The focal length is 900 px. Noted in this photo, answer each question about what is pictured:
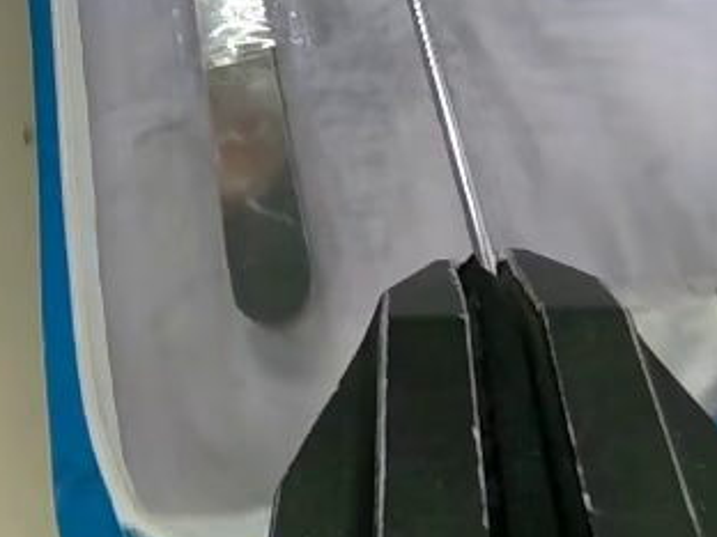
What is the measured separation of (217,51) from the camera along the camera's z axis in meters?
0.146

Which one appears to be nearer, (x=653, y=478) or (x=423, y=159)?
(x=653, y=478)

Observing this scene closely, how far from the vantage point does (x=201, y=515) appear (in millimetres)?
132

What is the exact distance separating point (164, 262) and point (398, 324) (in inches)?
2.82

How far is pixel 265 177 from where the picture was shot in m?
0.141

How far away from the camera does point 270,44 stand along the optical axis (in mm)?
145

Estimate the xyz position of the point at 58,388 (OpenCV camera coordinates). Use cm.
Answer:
(-4.5, 1.8, 13.9)

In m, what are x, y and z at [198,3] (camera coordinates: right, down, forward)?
(-0.026, -0.044, 0.148)

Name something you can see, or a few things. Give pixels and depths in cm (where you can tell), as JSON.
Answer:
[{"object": "thin wire-like probe", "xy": [430, 72]}, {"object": "flat scalpel handle", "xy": [228, 118], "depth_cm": 14.3}]

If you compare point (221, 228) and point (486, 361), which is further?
point (221, 228)

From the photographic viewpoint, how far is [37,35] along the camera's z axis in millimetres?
152

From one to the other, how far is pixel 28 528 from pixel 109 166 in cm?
5.6

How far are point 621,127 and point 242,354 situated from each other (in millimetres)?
68

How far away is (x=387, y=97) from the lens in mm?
142

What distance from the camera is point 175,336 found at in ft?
0.451

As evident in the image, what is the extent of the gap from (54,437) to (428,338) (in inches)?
3.29

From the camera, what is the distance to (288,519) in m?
0.062
